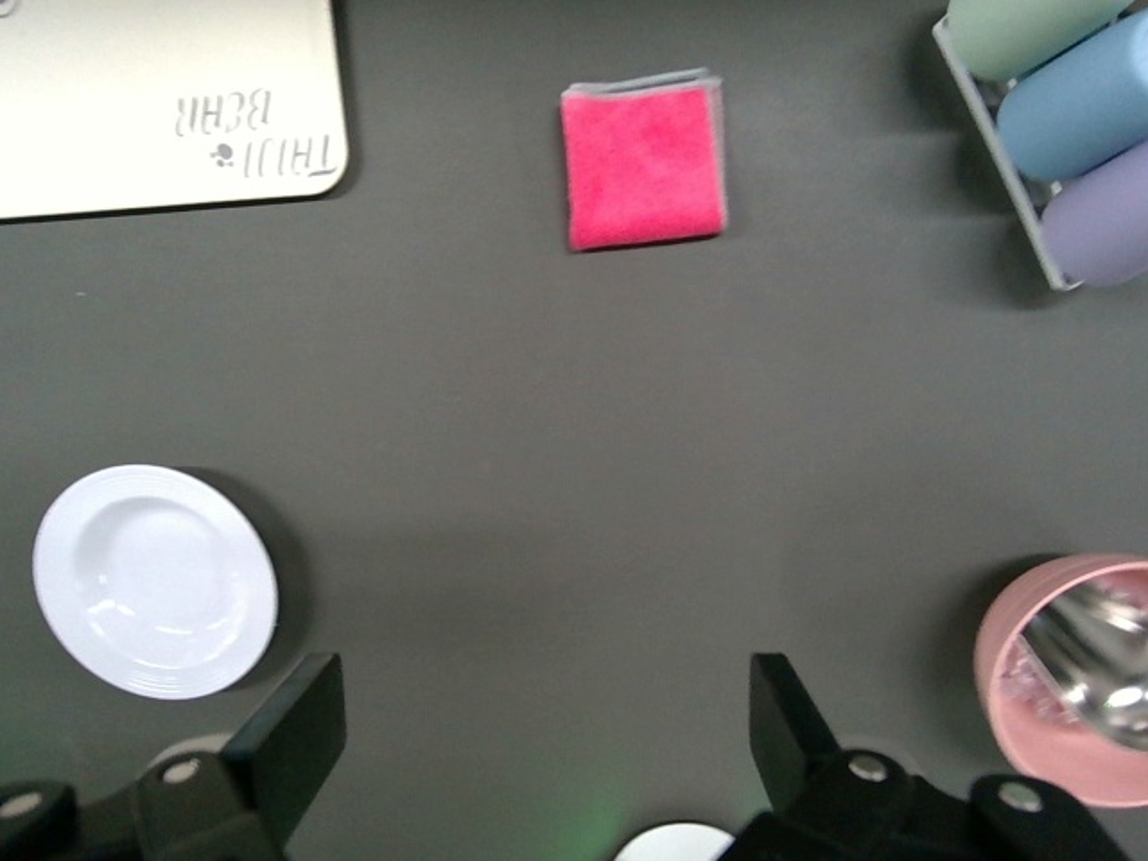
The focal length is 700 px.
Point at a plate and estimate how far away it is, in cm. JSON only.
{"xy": [156, 592], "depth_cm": 63.7}
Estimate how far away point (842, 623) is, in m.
0.605
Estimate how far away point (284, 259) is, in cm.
57.9
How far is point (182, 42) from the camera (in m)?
0.549
